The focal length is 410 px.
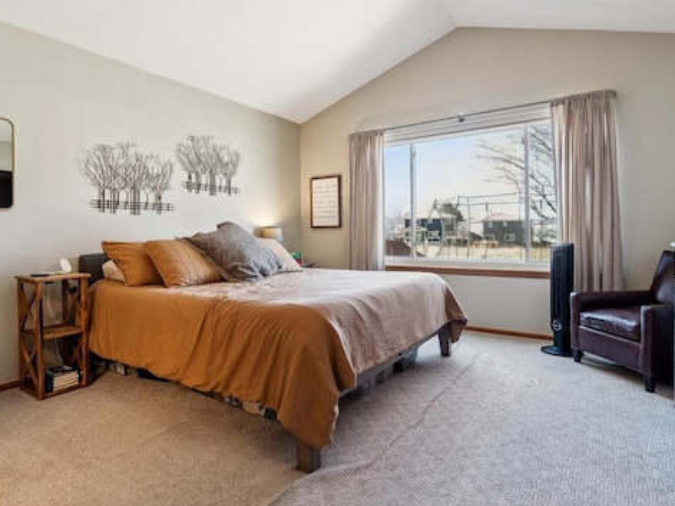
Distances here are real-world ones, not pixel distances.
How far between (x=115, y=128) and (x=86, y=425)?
2.35m

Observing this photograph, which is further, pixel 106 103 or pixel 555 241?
pixel 555 241

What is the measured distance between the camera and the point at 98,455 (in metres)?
1.92

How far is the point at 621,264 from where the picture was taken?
3.77 m

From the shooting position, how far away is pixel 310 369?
1.86m

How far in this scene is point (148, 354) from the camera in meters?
2.57

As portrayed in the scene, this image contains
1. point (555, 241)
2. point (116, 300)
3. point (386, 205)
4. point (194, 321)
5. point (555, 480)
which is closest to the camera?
point (555, 480)

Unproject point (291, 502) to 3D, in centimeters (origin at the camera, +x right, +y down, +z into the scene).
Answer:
(-19, 97, 164)

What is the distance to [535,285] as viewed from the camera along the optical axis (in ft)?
13.9

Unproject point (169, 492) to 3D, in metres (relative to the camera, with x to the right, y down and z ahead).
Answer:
(-0.69, 0.97, 1.67)

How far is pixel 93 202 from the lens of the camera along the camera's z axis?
3195 millimetres

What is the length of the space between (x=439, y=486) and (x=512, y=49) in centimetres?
402

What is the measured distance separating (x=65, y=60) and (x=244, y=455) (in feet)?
10.2

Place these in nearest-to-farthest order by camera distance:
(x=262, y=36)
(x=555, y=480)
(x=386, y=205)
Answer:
(x=555, y=480), (x=262, y=36), (x=386, y=205)

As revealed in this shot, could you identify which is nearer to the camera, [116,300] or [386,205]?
[116,300]

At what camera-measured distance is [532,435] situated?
2275mm

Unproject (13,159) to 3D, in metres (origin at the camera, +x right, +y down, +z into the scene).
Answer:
(-2.29, -0.66, 2.67)

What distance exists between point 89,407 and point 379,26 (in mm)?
3985

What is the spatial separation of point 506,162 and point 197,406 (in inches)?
147

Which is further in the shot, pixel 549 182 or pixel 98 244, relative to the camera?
pixel 549 182

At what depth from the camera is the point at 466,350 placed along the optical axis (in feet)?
12.5

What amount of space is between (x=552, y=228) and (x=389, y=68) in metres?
2.48

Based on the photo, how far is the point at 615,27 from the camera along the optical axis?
3.66 meters
